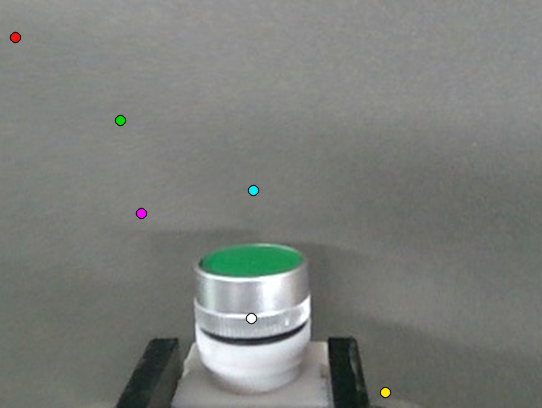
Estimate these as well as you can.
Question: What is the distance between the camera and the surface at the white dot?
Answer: 0.14m

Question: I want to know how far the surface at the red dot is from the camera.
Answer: 0.17m

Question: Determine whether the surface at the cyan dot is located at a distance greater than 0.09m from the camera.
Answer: yes

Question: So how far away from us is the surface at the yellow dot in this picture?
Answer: 0.19m

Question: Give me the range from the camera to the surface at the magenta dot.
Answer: 0.18m

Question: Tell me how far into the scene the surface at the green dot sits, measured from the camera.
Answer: 0.17m

